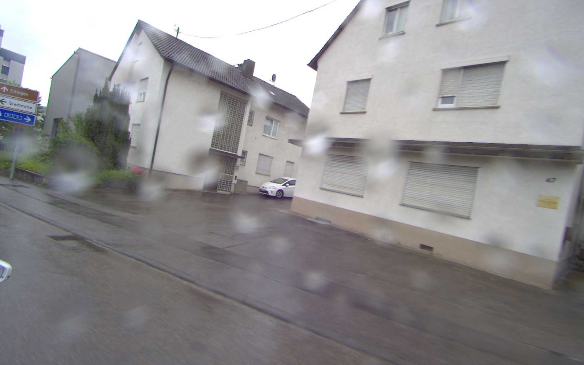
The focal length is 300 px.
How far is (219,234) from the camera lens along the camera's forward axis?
7790 mm

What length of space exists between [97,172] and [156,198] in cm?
364

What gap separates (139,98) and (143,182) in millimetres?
6918

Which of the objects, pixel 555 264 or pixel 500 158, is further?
pixel 500 158

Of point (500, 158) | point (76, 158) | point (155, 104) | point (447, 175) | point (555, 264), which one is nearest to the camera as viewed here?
point (555, 264)

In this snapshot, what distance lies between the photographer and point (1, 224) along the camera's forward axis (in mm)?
6357

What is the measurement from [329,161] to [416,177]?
12.8 feet

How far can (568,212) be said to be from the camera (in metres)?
7.42

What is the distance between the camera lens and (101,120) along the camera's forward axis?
1557 cm

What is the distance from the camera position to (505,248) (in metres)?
8.18

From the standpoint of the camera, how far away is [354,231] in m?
11.3

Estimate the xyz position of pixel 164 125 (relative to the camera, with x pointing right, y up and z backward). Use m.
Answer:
(-7.20, 3.49, -16.72)

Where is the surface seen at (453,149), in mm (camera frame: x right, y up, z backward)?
(4746, 1166, -8905)

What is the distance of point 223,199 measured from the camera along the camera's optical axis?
53.9 feet

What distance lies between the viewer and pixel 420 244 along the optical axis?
981cm

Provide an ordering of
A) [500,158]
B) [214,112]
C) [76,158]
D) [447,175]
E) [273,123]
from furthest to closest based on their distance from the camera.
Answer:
[273,123] → [214,112] → [76,158] → [447,175] → [500,158]

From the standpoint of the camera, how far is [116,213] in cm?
909

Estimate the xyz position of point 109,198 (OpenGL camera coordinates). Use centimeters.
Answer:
(-747, -30, -1216)

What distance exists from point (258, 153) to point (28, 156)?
44.7ft

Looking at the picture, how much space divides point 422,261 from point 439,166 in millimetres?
3328

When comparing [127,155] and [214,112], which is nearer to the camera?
[127,155]

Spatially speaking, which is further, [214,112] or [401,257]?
[214,112]

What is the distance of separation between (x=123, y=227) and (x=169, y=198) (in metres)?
7.30
